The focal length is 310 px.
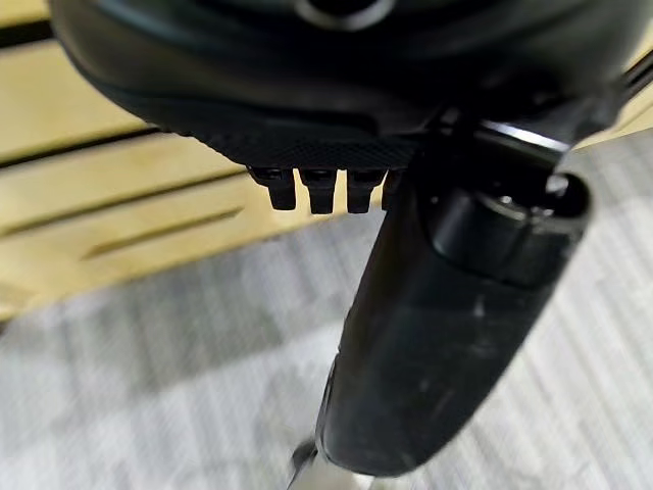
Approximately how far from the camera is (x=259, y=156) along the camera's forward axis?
6.9 centimetres

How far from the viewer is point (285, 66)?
45 millimetres

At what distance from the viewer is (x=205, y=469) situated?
557 mm

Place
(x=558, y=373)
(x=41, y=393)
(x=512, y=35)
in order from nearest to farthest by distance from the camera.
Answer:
(x=512, y=35)
(x=41, y=393)
(x=558, y=373)

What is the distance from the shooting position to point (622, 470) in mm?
646

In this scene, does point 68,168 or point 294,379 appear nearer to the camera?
point 68,168

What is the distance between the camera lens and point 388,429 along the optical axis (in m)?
0.075

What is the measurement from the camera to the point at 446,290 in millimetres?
53

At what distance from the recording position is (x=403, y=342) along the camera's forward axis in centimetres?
6.1

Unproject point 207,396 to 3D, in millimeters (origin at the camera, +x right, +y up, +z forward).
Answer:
(-257, -261, 587)

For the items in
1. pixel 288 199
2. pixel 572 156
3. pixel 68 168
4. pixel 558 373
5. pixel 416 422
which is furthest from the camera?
pixel 572 156

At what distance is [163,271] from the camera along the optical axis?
0.636 m

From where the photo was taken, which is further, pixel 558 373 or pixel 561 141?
pixel 558 373

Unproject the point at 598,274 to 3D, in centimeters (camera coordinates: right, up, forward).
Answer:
(62.7, -3.8, 76.5)

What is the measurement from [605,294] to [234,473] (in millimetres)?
904

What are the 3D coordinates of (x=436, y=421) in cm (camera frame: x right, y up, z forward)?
(2.1, -3.7, 7.0)

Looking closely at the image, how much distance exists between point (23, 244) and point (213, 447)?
0.438 meters

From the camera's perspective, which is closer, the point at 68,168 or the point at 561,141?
the point at 561,141

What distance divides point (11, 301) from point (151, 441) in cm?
34.2

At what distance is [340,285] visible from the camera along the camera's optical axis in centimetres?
66.8

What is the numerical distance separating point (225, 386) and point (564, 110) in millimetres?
661

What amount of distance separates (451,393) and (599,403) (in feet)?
2.841

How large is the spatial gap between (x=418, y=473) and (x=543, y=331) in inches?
16.19
